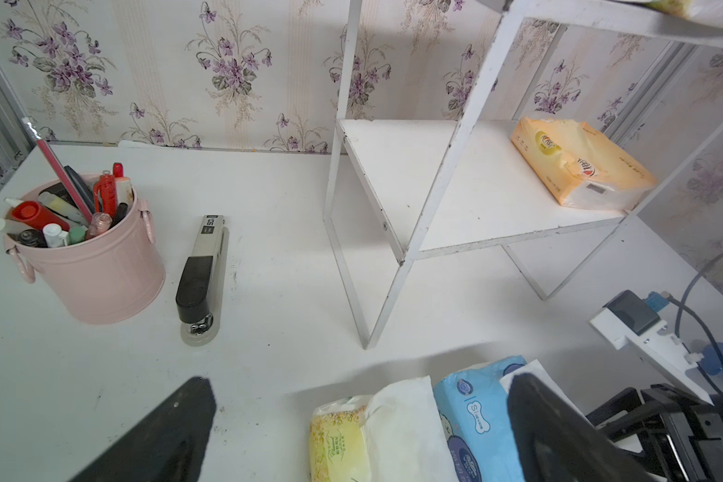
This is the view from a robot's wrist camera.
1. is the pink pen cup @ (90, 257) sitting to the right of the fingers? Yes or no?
No
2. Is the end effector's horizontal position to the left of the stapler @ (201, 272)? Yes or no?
No
